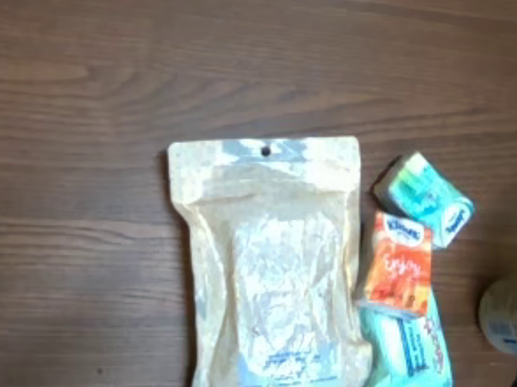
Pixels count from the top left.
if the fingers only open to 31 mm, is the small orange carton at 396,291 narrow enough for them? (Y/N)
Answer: N
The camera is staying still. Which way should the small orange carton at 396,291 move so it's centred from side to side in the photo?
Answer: left
